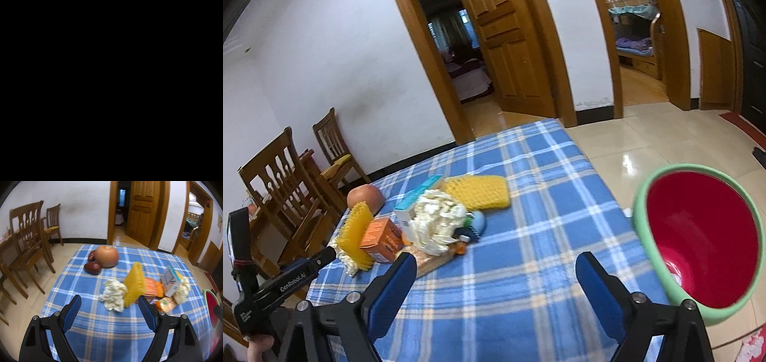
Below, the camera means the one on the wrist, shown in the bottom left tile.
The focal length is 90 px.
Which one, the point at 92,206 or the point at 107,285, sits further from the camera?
the point at 92,206

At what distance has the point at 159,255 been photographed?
358 millimetres

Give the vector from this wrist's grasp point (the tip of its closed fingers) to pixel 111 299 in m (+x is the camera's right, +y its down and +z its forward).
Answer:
(0.003, 0.016, 0.030)

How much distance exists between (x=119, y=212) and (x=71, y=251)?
274.6 centimetres

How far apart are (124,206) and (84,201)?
2943mm

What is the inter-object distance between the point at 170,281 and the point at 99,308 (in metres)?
0.178

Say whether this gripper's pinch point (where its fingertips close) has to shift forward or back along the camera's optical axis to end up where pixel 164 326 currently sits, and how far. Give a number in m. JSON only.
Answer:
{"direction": "back", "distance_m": 0.080}

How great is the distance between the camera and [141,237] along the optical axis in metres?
1.736

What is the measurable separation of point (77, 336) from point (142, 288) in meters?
0.150

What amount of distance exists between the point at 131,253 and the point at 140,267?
19.3cm

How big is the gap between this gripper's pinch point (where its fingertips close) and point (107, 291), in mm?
26

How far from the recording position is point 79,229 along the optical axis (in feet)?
4.664

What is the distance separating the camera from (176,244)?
1261 mm

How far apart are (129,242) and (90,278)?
1.798 metres

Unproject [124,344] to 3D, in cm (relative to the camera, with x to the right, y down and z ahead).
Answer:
(2.6, 13.5, 11.9)

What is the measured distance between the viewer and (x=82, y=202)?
40.91 inches

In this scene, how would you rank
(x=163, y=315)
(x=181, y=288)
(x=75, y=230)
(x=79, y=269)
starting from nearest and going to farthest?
1. (x=163, y=315)
2. (x=181, y=288)
3. (x=79, y=269)
4. (x=75, y=230)

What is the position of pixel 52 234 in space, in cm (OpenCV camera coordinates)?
(-103.6, -68.6, 115.8)

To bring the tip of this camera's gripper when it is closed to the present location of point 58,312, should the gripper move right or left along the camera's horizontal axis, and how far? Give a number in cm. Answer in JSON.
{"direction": "left", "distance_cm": 5.2}

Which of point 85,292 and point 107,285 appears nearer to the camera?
point 107,285

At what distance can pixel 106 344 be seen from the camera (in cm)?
11.9

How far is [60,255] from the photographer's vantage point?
134.0 cm

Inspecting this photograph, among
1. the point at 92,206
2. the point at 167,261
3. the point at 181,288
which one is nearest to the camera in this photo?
the point at 181,288

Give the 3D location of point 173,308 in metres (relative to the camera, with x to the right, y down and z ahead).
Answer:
(0.150, 0.084, 0.152)

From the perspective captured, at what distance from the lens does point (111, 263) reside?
0.254 meters

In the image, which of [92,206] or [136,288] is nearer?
[136,288]

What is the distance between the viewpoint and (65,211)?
1.133 meters
